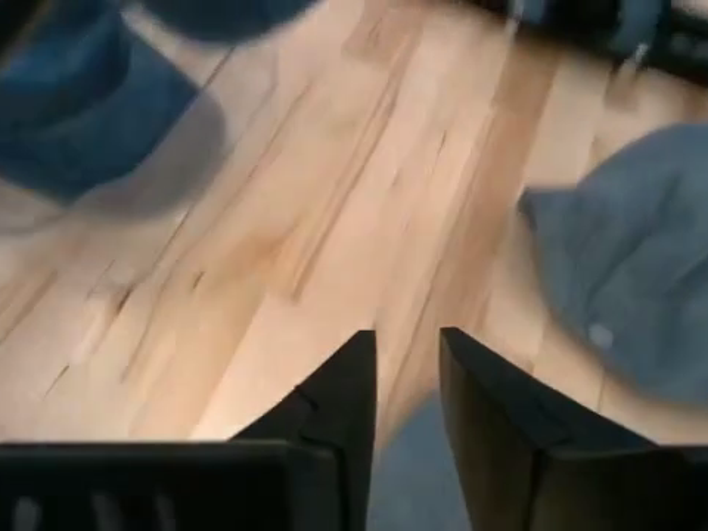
**how much farther is point (x=443, y=232) compared to point (x=278, y=418)
1: 10.6 in
2: 5.2 in
3: 43.6 in
4: 21.5 in**
1: 10.6 in

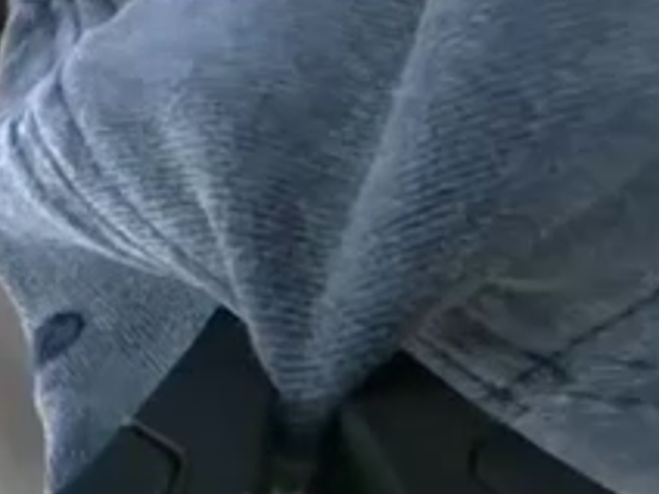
**how much farther is point (x=188, y=197) compared to point (x=489, y=476)
1: 0.8 in
2: 1.3 in**
2: 1.3 in

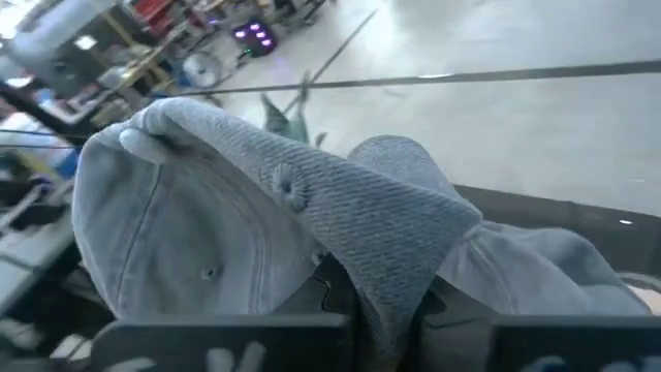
**how much farther is point (x=417, y=44) compared to point (x=591, y=98)
1: 22.2 in
2: 11.1 in
3: 44.2 in**
3: 44.2 in

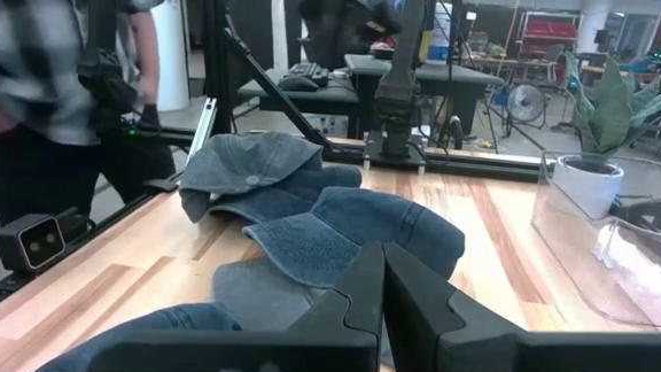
**how much farther is point (x=126, y=225) compared to point (x=191, y=297)
1: 9.8 in
2: 4.7 in**
2: 4.7 in

